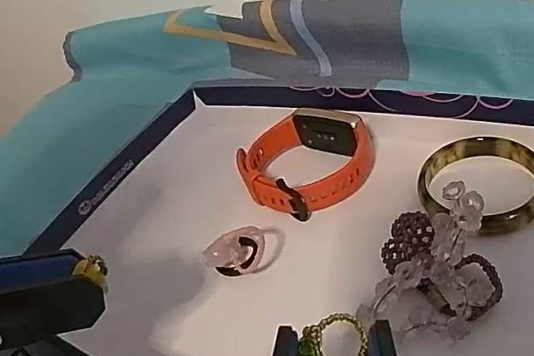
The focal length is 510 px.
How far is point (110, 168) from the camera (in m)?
0.278
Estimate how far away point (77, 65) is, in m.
0.542
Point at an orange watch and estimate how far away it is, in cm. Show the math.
Position in the image: (328, 132)
Edge pixels: (253, 199), (364, 125)
Size in the image = √((364 − 253)² + (199 − 125)²) = 133 px
Physical size ≈ 6.7 cm
Distance from the camera = focal length × physical size ÷ size in the image = 510 × 6.7 ÷ 133 = 25.7 cm
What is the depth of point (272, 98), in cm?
30.0
